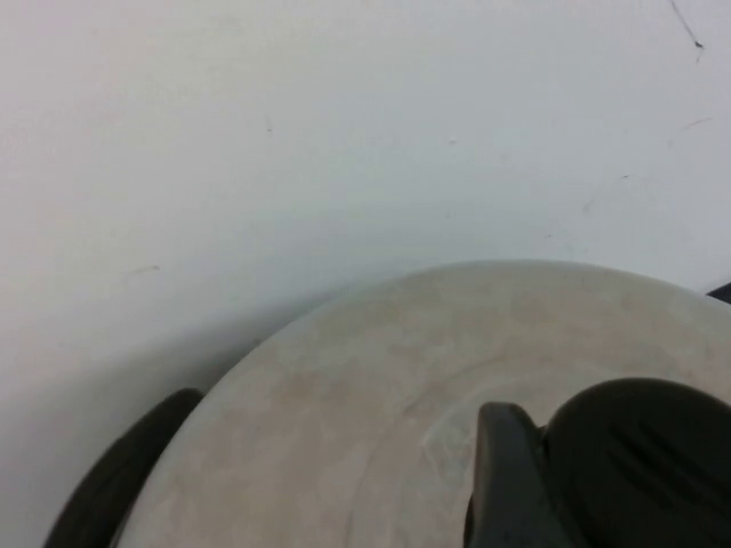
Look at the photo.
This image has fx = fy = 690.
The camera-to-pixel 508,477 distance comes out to 8.6 cm.
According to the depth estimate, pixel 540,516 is 7.8 cm from the camera.
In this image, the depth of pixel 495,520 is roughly 7.7 cm.
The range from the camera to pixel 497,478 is 8.6 cm.
